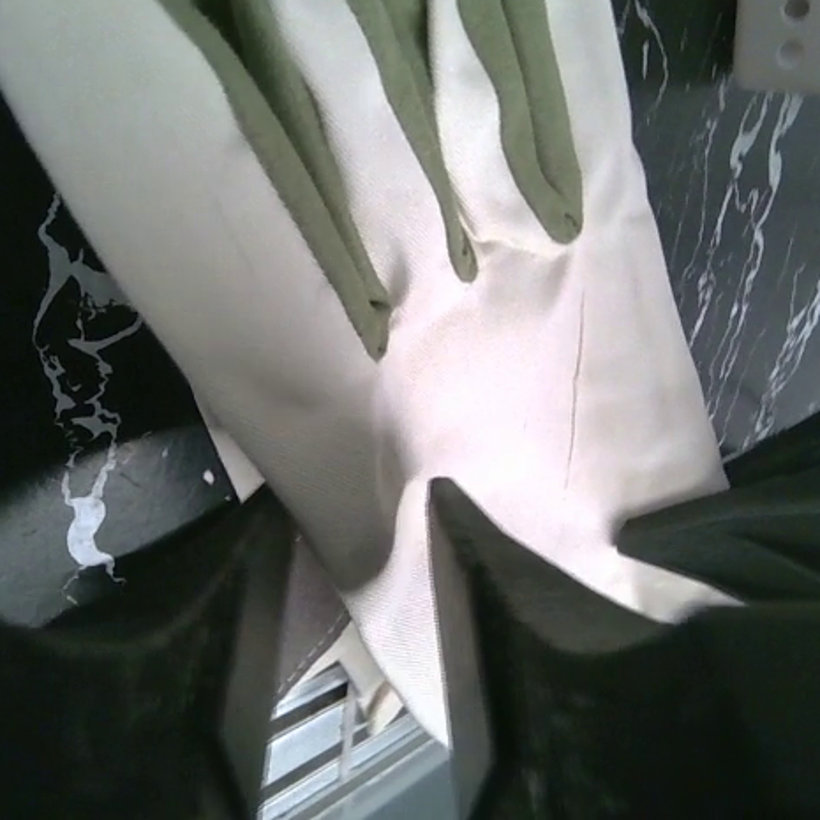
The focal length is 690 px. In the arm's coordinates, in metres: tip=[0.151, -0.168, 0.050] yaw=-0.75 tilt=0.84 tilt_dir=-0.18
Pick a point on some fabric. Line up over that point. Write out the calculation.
Fabric: pixel (380, 369)
Where the gripper would land: (360, 489)
Offset right in the picture: about 0.009 m
Offset up in the picture: about 0.024 m
Picture right, in the arm's axes = (cos(yaw), sin(yaw)) = (cos(-0.75), sin(-0.75)) = (0.732, -0.682)
Picture up, in the arm's axes = (-sin(yaw), cos(yaw)) = (0.682, 0.732)
Move = offset right * picture right + offset up * picture up = 0.009 * (0.732, -0.682) + 0.024 * (0.682, 0.732) = (0.023, 0.011) m
Target = tip + move = (0.151, -0.168) + (0.023, 0.011) = (0.174, -0.157) m
Distance to move = sqrt(0.023^2 + 0.011^2) = 0.025 m
Lined up already (within 0.02 m)? 0.025 >= 0.02, so no
